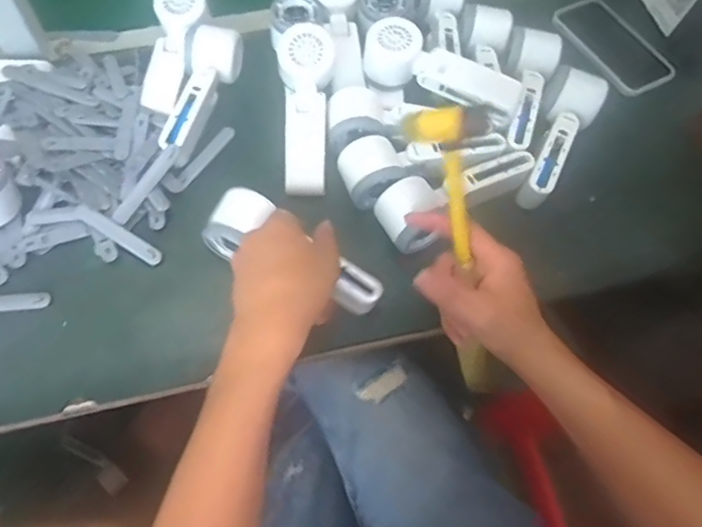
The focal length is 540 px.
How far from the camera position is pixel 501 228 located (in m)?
0.548

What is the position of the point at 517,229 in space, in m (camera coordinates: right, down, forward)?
(0.163, -0.035, 0.551)

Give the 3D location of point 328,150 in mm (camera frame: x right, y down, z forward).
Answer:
(-24, -115, 538)

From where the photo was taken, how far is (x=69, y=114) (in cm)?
51.0

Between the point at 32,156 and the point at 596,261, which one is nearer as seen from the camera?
the point at 32,156

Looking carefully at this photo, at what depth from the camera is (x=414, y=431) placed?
515mm

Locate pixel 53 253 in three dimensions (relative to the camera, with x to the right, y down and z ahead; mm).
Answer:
(-279, -10, 476)

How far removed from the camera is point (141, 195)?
1.625 ft

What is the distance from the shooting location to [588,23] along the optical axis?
672 mm

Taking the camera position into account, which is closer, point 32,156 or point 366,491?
point 32,156

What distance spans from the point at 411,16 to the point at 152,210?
378mm

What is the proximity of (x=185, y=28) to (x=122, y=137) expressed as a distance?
0.469 feet

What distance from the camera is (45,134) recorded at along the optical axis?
0.492 m

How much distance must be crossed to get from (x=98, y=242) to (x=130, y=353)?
0.363 ft

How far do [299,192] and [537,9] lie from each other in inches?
15.24

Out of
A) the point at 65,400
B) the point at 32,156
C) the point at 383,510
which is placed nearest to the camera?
the point at 65,400

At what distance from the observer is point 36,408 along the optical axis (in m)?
0.428

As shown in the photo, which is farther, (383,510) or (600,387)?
(383,510)

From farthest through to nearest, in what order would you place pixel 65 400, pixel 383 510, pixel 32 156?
1. pixel 383 510
2. pixel 32 156
3. pixel 65 400

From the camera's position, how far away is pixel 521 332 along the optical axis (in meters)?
0.440

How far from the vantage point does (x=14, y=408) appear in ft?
1.400

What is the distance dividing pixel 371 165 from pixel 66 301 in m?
0.310

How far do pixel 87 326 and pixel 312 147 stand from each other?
0.891ft
